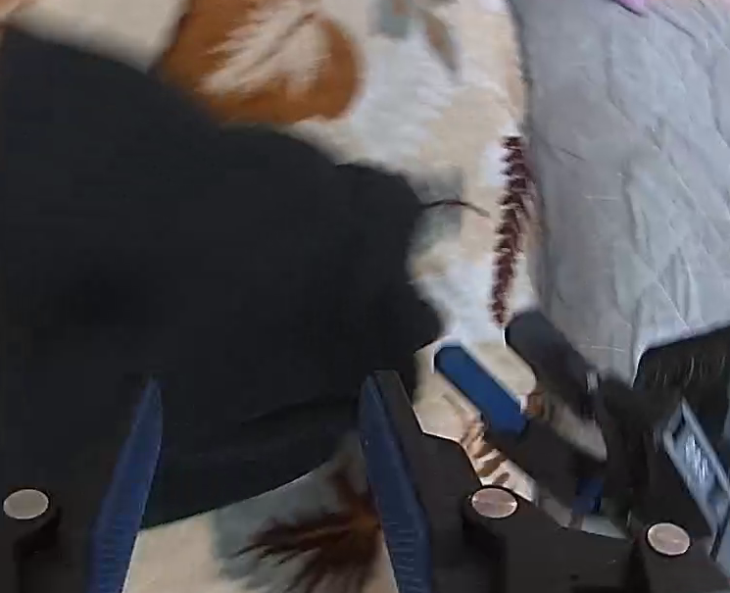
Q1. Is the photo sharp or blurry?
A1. It is somewhat blurry, with soft edges on many of the things in view.

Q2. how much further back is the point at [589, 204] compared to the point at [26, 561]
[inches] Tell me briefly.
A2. Looks like 18.1 inches.

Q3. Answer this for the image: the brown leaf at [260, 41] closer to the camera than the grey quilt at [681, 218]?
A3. yes

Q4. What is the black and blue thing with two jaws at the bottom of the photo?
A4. a robot gripper

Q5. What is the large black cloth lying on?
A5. It is lying on a cream-coloured fabric with a leaf pattern.

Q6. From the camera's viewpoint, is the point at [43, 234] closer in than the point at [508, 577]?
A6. no

